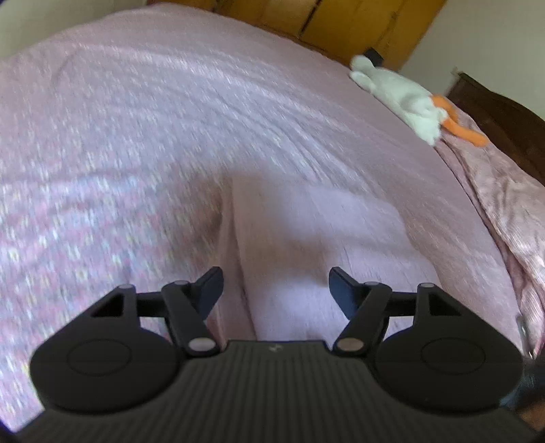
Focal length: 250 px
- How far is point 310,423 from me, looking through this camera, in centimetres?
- roughly 3.5 cm
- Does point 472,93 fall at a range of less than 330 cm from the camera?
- yes
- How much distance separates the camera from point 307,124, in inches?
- roughly 17.8 in
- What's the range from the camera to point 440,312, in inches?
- roughly 2.9 in
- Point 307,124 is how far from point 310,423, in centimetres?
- roughly 46.5 cm
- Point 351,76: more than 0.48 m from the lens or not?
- yes
